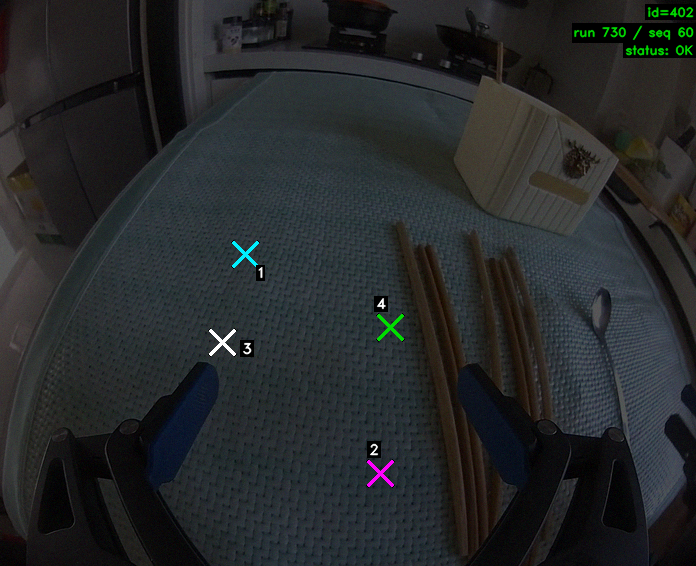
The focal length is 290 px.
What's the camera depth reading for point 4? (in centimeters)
17.1cm or so.
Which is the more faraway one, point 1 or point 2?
Point 1, I'd say.
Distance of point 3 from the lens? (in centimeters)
It's 14.8cm away.
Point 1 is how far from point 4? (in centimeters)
They're about 10.9cm apart.
